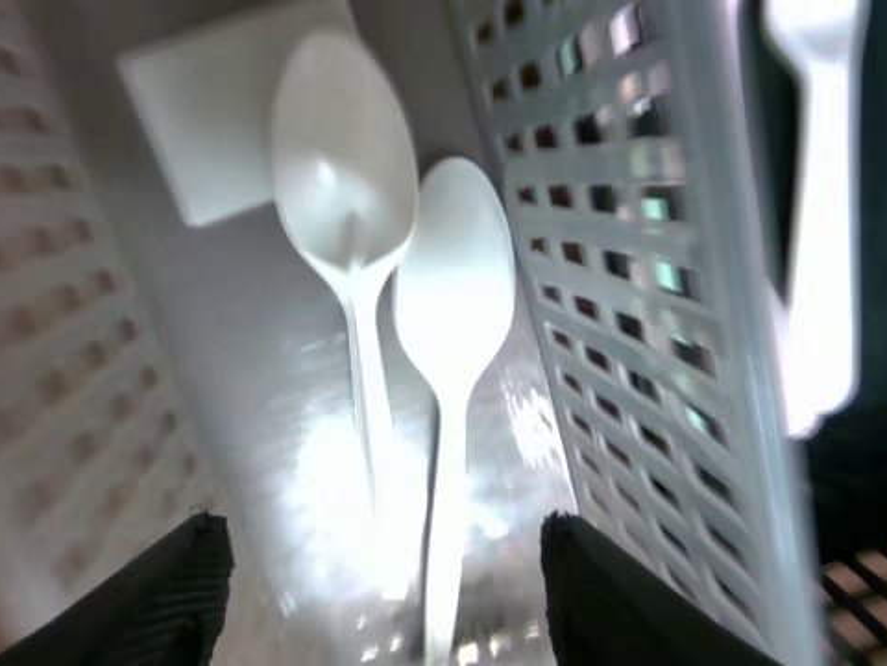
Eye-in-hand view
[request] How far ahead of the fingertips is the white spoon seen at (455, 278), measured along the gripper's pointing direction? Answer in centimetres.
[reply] 9.1
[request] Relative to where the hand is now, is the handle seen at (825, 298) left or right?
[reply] right
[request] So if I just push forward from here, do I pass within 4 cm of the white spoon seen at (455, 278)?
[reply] Yes
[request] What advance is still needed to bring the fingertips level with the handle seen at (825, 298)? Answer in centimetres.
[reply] 9.9
